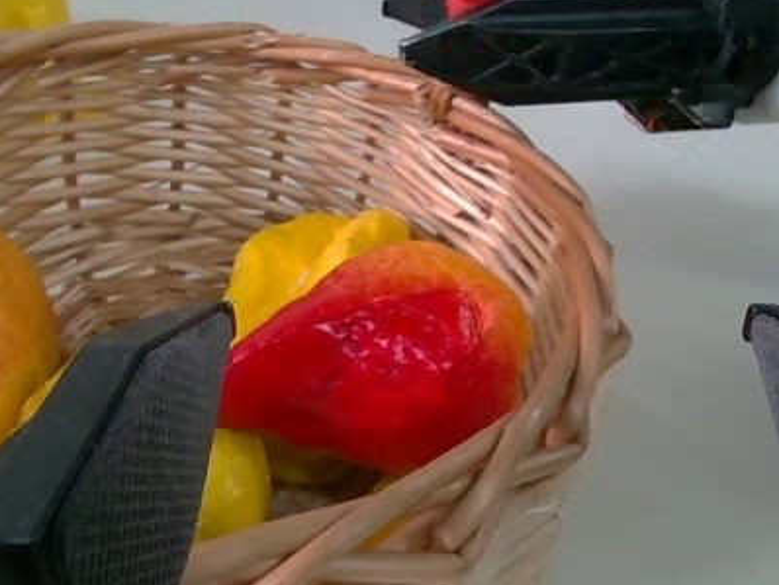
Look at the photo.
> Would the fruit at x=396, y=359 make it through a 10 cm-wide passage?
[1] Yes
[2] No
1
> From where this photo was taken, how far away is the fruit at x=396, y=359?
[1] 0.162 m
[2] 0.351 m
1
